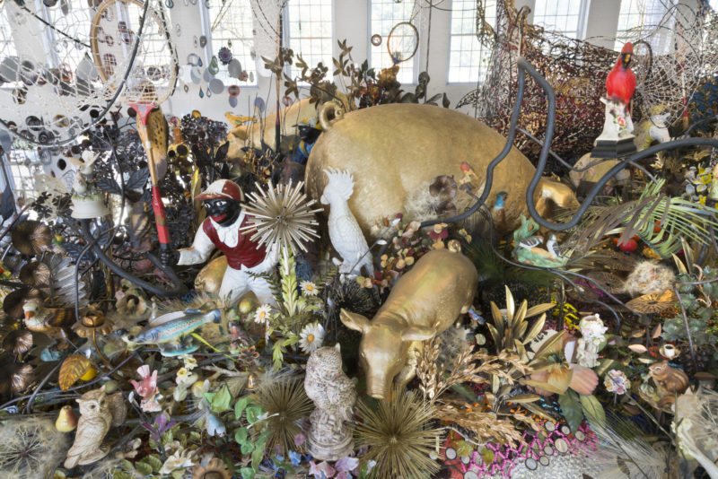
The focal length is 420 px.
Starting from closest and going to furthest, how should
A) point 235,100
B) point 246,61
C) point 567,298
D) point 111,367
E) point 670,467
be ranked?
point 670,467 → point 111,367 → point 567,298 → point 235,100 → point 246,61

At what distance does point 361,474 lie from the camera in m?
0.78

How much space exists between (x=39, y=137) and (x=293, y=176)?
0.84 metres

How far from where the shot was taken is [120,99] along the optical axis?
934 millimetres

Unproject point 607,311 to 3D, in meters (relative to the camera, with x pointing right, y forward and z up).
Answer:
(0.70, 1.18, -0.20)

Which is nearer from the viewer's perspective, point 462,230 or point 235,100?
point 462,230

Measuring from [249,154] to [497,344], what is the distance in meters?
1.02

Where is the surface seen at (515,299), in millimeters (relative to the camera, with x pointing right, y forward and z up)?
(420, 1117, -160)

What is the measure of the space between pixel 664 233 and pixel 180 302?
129 cm

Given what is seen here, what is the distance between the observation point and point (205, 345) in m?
0.98

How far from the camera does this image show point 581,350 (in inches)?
35.3

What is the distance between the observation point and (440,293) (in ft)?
3.07

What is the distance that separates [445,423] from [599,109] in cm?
141

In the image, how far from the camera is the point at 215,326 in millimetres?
1022

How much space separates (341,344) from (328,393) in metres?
0.23

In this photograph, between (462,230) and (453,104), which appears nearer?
(462,230)

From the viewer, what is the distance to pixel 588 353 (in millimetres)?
893

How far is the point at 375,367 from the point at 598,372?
0.51m

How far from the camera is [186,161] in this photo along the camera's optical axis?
4.42ft

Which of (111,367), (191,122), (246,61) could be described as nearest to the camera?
(111,367)

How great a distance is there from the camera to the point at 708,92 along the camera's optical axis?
158 centimetres

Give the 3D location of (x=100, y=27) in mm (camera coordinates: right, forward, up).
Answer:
(-530, 856, 436)

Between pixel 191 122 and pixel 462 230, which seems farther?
pixel 191 122
